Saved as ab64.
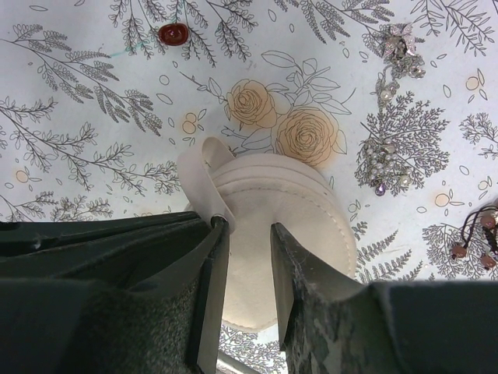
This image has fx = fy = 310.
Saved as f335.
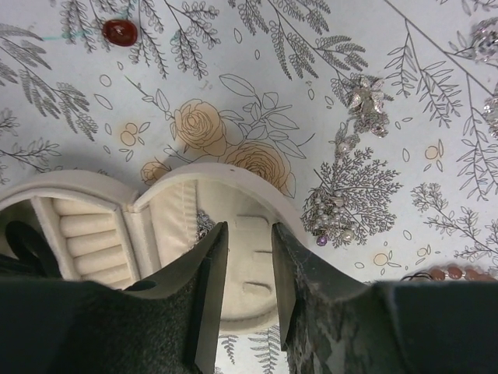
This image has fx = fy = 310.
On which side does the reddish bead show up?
left
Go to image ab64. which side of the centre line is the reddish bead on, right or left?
left
